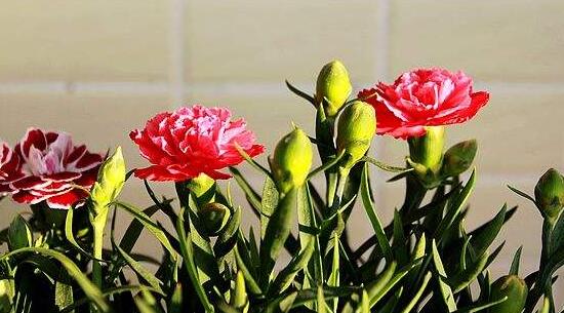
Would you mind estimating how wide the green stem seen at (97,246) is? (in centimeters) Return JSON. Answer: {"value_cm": 0.4}
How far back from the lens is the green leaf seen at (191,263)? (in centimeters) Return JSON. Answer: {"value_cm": 45.4}
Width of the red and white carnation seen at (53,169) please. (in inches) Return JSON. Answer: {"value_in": 1.4}
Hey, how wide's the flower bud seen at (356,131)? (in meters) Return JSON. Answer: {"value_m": 0.013}
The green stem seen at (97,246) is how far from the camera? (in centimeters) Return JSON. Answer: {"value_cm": 48.3}
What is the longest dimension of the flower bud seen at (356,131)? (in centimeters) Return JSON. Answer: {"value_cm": 2.4}
